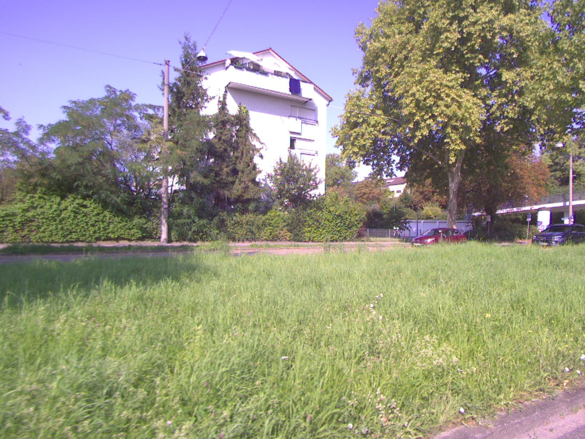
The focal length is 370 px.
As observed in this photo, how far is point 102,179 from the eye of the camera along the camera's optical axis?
886 inches

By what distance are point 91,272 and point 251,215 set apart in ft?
66.7

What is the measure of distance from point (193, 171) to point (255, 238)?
691 centimetres

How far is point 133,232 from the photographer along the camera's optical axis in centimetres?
2330

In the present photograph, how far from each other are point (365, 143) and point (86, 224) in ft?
64.1

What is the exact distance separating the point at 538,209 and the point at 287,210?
37952mm

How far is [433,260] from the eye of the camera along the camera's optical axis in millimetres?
8473

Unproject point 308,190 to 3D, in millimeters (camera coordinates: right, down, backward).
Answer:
(1329, -2283, -30206)

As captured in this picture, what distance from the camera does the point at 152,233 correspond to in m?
24.0

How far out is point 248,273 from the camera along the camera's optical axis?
727 cm

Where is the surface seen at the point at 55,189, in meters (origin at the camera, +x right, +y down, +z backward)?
(-13.64, -1.64, -21.91)

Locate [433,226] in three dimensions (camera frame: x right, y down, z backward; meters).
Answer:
(20.81, 0.96, -53.87)

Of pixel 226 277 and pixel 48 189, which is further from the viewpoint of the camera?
pixel 48 189

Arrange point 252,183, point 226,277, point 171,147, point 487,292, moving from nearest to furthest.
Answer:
point 487,292 → point 226,277 → point 171,147 → point 252,183

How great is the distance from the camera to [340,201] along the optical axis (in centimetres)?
3152

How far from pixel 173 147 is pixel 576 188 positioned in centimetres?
6035

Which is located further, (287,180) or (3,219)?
(287,180)

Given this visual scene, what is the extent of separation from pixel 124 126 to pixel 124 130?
511 millimetres

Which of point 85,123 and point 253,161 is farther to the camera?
point 253,161

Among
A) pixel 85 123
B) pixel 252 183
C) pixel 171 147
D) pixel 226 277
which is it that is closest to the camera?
pixel 226 277

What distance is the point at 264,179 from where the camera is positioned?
92.6 ft

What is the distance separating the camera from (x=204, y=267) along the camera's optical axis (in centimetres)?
720

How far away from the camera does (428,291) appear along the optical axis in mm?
5173
